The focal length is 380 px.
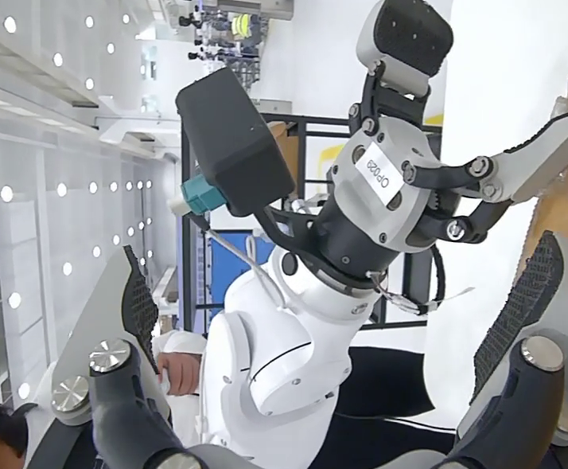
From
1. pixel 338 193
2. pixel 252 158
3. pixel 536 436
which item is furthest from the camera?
pixel 338 193

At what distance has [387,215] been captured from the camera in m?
0.20

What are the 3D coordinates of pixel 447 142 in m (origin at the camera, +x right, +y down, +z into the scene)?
(0.222, -0.129, 0.509)

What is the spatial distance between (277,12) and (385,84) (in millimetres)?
4906

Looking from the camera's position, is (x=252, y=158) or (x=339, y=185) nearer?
(x=252, y=158)

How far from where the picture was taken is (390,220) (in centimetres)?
19.9

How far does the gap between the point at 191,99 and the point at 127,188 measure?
22.275ft

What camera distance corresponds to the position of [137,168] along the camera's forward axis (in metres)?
6.41

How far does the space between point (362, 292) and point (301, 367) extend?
0.07 metres

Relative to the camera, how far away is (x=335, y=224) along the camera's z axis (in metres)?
0.23

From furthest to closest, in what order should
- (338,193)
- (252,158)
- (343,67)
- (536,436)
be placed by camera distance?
1. (343,67)
2. (338,193)
3. (252,158)
4. (536,436)

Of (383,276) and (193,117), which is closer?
(193,117)

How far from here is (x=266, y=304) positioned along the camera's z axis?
0.902ft

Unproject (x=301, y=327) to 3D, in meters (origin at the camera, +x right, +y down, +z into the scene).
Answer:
(0.009, 0.062, 0.260)

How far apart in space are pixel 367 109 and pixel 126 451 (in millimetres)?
197

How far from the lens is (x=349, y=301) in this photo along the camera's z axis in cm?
23.9

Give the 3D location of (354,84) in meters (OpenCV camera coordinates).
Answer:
(0.468, -1.082, 2.674)

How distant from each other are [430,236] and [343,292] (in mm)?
67

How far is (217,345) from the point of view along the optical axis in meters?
0.29

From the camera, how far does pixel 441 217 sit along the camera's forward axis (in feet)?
0.63

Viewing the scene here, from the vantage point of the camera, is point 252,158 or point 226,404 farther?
point 226,404

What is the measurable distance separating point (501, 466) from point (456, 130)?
50.0 centimetres

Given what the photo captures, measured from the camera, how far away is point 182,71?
18.492 ft
